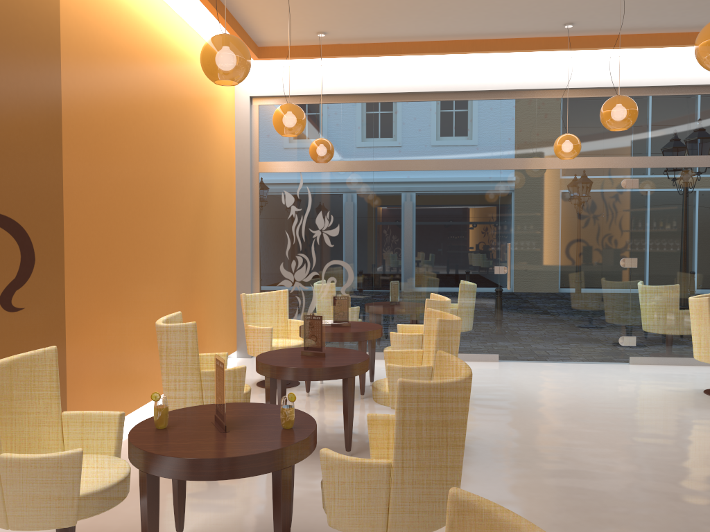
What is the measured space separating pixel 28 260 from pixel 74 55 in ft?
5.09

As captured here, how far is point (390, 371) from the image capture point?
14.5ft

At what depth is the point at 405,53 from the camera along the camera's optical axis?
7483 millimetres

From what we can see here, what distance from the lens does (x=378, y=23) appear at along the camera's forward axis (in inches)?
270

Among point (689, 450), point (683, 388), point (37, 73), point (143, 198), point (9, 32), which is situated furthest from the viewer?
point (683, 388)

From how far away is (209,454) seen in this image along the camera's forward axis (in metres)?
2.54

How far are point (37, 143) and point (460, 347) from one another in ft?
18.6

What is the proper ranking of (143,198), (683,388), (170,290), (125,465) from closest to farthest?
(125,465), (143,198), (170,290), (683,388)

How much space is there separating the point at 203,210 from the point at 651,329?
573 cm

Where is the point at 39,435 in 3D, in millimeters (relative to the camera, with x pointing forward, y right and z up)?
(3094, -1586, -853)

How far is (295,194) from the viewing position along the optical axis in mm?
8225

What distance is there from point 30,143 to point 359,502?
3033 millimetres

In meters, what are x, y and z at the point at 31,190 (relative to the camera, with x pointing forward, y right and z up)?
(3.89, -2.05, 0.48)

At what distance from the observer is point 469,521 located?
129cm

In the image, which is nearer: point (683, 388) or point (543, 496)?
point (543, 496)

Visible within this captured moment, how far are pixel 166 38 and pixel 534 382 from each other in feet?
17.3

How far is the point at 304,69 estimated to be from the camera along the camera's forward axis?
8.06 m

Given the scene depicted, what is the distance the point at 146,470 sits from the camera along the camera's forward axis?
258 cm

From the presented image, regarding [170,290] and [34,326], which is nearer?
[34,326]

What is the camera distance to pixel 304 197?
821cm

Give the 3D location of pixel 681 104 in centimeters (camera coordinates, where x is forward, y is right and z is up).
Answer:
(767, 408, 202)

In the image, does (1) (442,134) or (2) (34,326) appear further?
(1) (442,134)

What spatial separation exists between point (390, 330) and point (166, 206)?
11.4 feet
